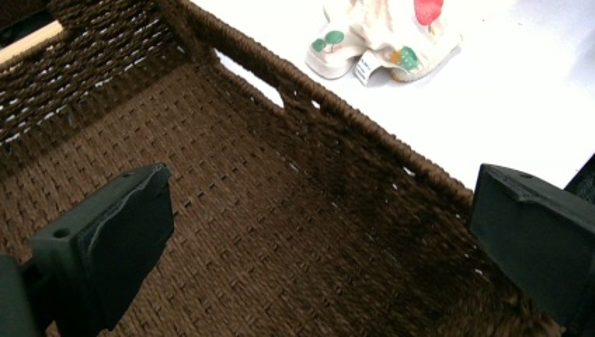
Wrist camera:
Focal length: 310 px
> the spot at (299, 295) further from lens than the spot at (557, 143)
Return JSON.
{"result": false}
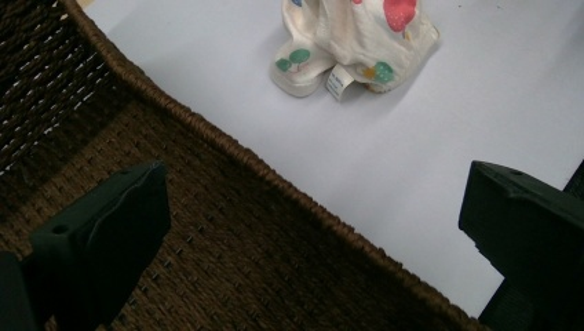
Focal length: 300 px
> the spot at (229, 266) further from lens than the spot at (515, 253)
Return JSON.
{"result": true}
